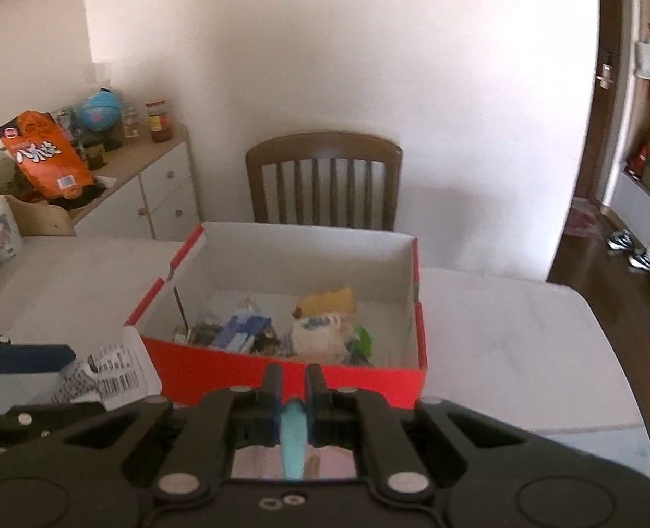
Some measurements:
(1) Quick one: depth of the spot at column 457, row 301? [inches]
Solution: ~20.6 in
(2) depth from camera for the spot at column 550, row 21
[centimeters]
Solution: ~80.0 cm
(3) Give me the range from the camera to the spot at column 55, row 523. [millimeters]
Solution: ~36 mm
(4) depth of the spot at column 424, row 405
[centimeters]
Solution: ~8.6 cm
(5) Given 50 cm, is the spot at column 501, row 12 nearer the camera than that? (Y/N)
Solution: N
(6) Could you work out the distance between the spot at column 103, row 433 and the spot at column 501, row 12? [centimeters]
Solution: ~118.5 cm
